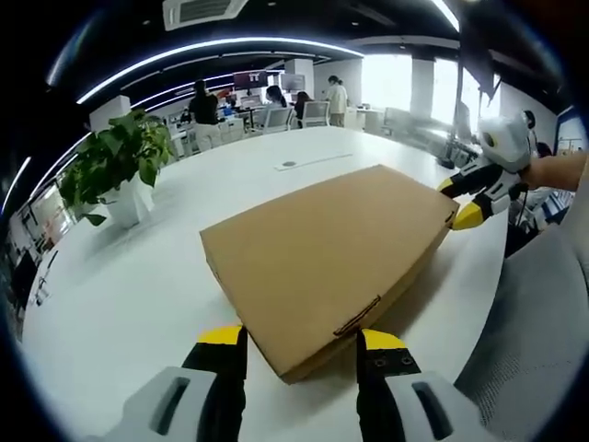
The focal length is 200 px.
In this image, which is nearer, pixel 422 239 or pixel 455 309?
pixel 422 239

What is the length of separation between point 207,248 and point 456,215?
0.975 feet

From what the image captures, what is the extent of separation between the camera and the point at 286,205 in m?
0.190

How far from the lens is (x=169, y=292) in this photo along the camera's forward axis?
22.8 cm

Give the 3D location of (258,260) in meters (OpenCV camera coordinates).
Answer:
(-0.033, 0.015, 0.139)

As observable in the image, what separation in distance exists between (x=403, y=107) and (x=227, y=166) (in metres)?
4.561

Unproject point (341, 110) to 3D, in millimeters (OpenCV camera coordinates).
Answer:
(698, -2361, 2894)

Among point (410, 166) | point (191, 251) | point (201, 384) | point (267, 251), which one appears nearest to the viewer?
point (201, 384)

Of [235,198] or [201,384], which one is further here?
[235,198]

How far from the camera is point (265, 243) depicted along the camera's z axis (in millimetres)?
151

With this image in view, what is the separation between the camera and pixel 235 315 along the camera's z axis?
207mm

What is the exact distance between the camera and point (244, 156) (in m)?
0.681

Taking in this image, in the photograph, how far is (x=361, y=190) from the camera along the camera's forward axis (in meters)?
0.211

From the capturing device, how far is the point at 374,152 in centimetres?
66.1

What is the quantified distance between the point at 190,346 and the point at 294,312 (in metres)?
0.164

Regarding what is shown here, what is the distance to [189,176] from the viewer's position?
581 mm

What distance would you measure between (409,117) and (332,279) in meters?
4.688

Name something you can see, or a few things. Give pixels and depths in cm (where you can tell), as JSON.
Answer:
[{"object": "wide white bench", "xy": [138, 277], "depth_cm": 24.6}, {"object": "potted plant", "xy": [115, 170]}]
